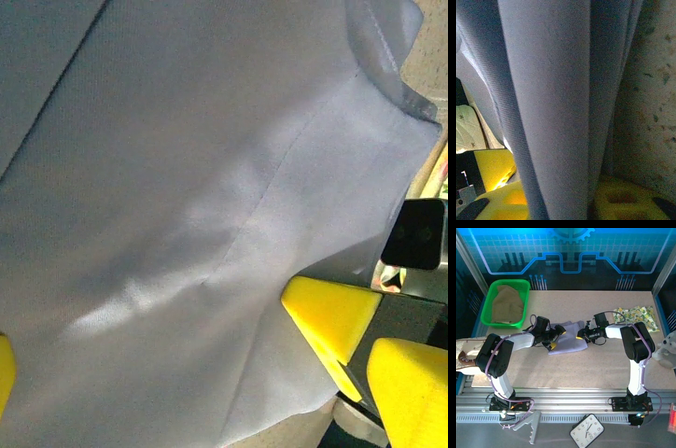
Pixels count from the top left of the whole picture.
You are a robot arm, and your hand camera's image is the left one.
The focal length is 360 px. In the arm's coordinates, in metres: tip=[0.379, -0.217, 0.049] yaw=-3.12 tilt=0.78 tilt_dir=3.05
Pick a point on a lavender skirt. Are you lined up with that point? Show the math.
Lavender skirt: pixel (164, 186)
Spot straight below the gripper: (114, 294)
Error right in the image ≈ 0.021 m
Error up in the image ≈ 0.030 m
Image right, in the arm's axes = (cos(yaw), sin(yaw)) = (cos(-3.12), sin(-3.12)) = (-1.000, -0.022)
Image up, in the arm's axes = (-sin(yaw), cos(yaw)) = (0.022, -1.000)
Move = error right × image right + error up × image up = 0.021 × (-1.000, -0.022) + 0.030 × (0.022, -1.000) = (-0.020, -0.030) m
New position = tip + move = (0.379, -0.217) + (-0.020, -0.030) = (0.359, -0.247) m
Distance to move = √((-0.020)² + (-0.030)²) = 0.036 m
Lined up (within 0.02 m)? 0.036 ≥ 0.02, so no
